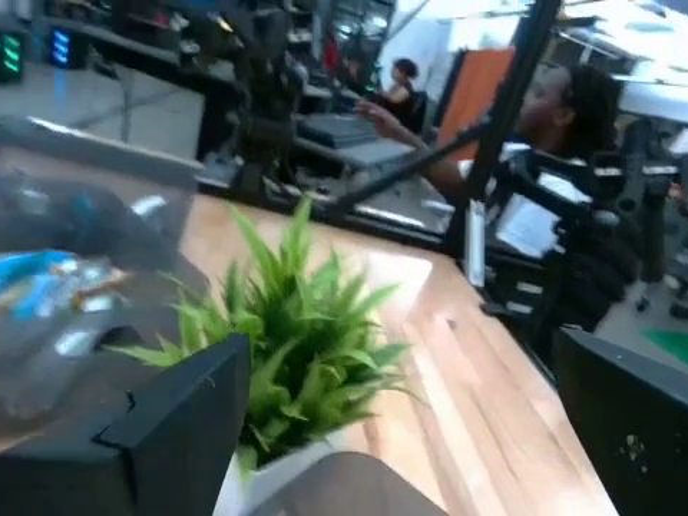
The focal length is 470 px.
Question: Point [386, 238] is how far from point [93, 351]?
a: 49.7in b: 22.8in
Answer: b

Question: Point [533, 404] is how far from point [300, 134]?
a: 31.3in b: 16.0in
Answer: a

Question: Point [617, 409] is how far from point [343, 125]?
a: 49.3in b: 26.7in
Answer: a

